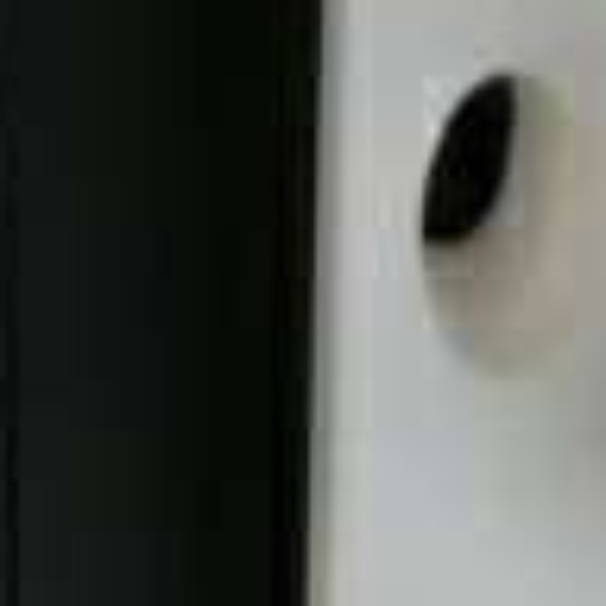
(1) Checking: how far is point (375, 224) from my camera right now?
Solution: Maybe 8.7 cm.
(2) Give me the depth of point (381, 211).
Solution: It's 8.7 cm away.
(3) Work out how far point (148, 72) is from the camera's viewpoint.
Solution: Estimated at 11.4 cm.
(4) i need the depth for point (552, 268)
Solution: Roughly 9.5 cm from the viewpoint.
